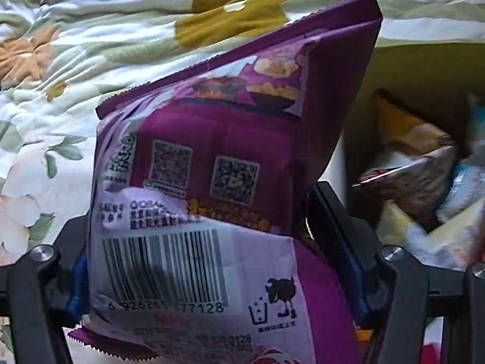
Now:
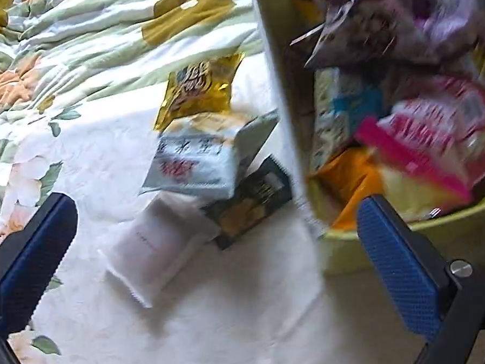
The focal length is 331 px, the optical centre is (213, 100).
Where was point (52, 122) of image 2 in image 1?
[48, 155]
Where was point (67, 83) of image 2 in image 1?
[82, 72]
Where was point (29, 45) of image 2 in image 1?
[50, 13]
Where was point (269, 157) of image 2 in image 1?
hidden
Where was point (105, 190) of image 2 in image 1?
hidden
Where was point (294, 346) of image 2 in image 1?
out of view
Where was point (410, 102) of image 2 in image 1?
hidden
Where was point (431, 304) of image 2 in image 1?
on the gripper
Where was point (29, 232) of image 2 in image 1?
on the gripper
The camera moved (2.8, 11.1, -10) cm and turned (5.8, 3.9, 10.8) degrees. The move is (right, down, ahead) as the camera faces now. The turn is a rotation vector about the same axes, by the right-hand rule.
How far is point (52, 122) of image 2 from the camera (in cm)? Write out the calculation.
In image 1: (48, 155)
Lens distortion: too large to triangulate
Depth ~ 44.6 cm
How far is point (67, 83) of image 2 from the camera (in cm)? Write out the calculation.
In image 1: (82, 72)
Lens distortion: too large to triangulate
Depth ~ 78.5 cm
